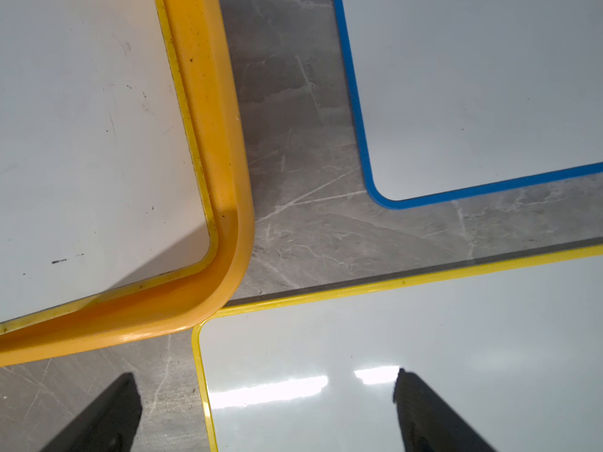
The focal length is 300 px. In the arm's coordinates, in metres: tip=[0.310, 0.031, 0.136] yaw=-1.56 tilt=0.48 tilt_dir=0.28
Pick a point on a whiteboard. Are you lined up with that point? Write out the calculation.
Whiteboard: at (22, 194)
Going straight down, the gripper lands at: (294, 292)
Offset right in the picture: about -0.130 m
Offset up in the picture: about 0.061 m
Picture right, in the arm's axes = (cos(yaw), sin(yaw)) = (cos(-1.56), sin(-1.56)) = (0.011, -1.000)
Picture up, in the arm's axes = (-sin(yaw), cos(yaw)) = (1.000, 0.011)
Move = offset right * picture right + offset up * picture up = -0.130 * (0.011, -1.000) + 0.061 * (1.000, 0.011) = (0.060, 0.131) m
New position = tip + move = (0.310, 0.031) + (0.060, 0.131) = (0.370, 0.162) m
Distance to move = sqrt(0.060^2 + 0.131^2) = 0.144 m
Lined up (within 0.02 m)? 0.144 >= 0.02, so no
